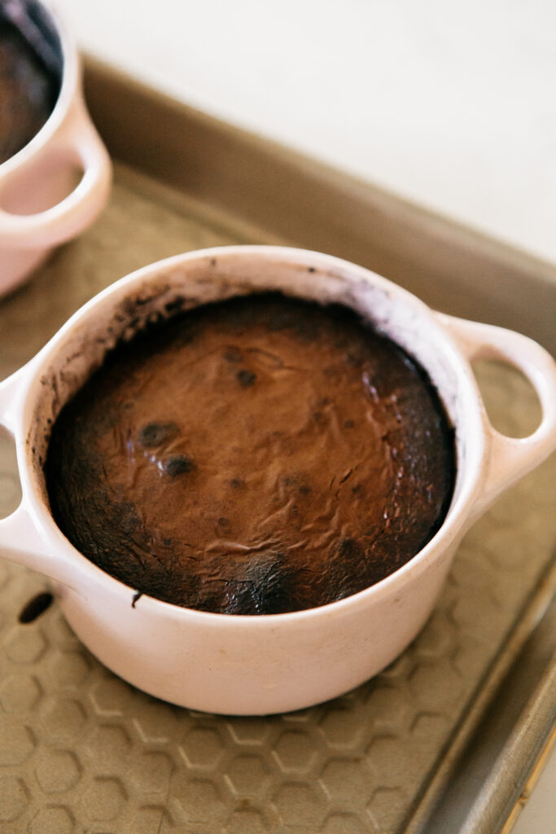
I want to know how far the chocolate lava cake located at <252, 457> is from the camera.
27.1 centimeters
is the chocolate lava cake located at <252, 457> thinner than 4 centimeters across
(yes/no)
no
